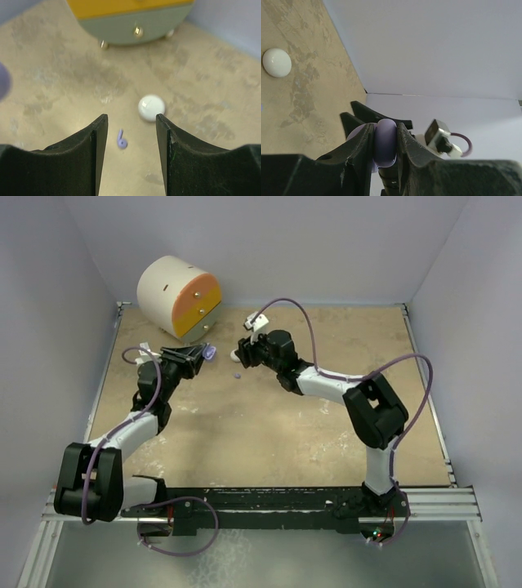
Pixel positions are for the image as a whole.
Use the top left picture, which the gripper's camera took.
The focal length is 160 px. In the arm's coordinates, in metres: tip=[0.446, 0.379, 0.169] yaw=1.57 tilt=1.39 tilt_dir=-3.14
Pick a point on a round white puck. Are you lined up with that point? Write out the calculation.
Round white puck: pixel (151, 107)
Where the gripper would land if lowered vertically: (136, 149)
Error right in the image ≈ 0.029 m
Error up in the image ≈ 0.068 m
Image right, in the arm's axes = (cos(yaw), sin(yaw)) = (cos(1.57), sin(1.57)) = (0.001, 1.000)
Image up, in the arm's axes = (-sin(yaw), cos(yaw)) = (-1.000, 0.001)
Move = error right * image right + error up * image up = 0.029 * (0.001, 1.000) + 0.068 * (-1.000, 0.001) = (-0.068, 0.029) m
Goal = tip + move = (0.446, 0.379) + (-0.068, 0.029) = (0.378, 0.408) m
Distance to move = sqrt((-0.068)^2 + 0.029^2) = 0.074 m
Lined up (within 0.02 m)? 0.074 >= 0.02, so no
